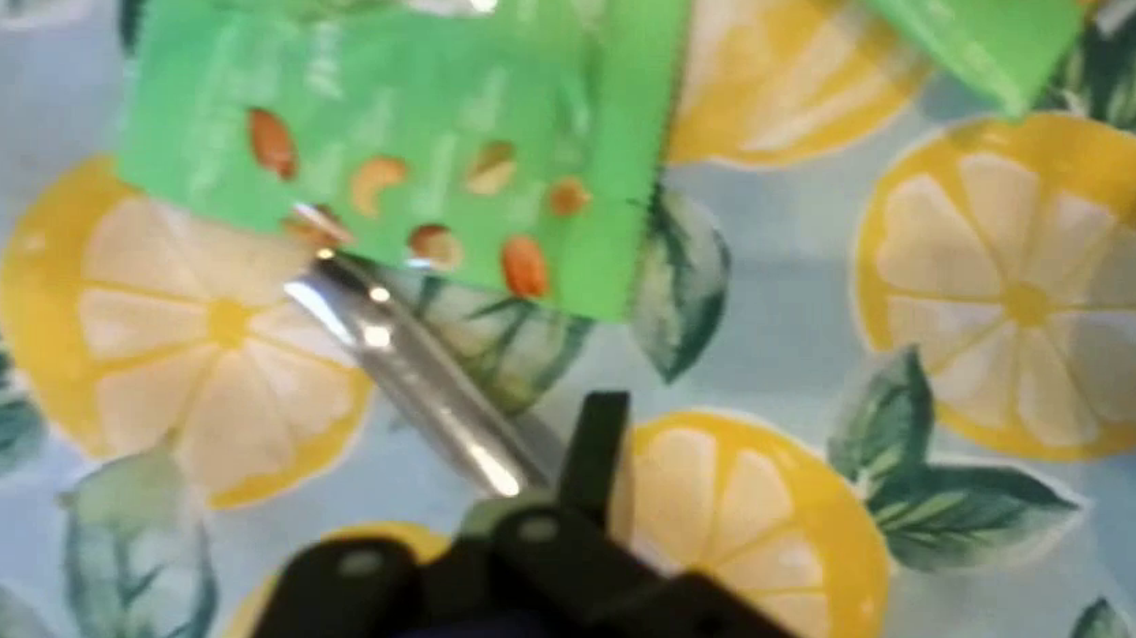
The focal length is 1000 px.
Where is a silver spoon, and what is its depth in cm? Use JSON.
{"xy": [427, 375], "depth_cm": 21.7}
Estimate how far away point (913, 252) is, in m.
0.216
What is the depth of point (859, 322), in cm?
21.9
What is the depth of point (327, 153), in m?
0.199
